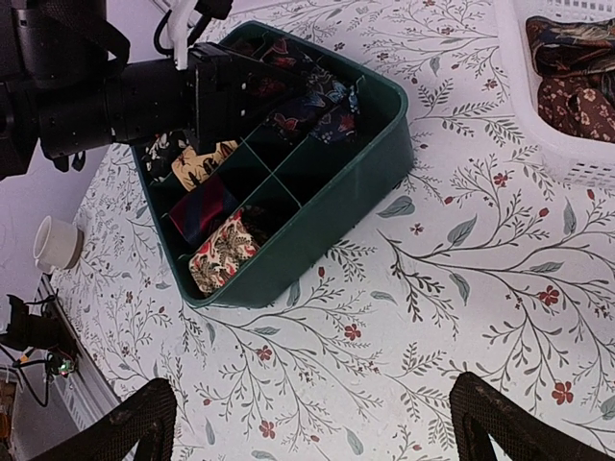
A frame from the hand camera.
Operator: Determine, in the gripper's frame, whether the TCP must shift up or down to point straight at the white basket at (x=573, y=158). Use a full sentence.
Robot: To aim directly at the white basket at (x=573, y=158), the end effector must shift, in its own frame, up.
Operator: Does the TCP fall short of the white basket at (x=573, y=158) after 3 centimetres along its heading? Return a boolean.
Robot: true
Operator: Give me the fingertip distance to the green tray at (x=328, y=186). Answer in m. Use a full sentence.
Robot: The straight-line distance between the gripper tips and the green tray at (x=328, y=186) is 0.152 metres.
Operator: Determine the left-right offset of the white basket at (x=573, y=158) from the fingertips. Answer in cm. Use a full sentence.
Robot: The side offset from the fingertips to the white basket at (x=573, y=158) works out to 14.3 centimetres to the right.
